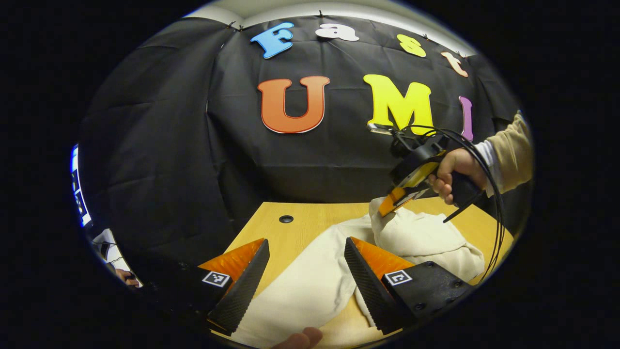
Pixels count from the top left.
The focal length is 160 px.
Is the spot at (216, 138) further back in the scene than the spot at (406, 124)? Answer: yes
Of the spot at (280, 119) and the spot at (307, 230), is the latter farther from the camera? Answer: no
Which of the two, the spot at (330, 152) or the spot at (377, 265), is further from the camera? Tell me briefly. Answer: the spot at (330, 152)
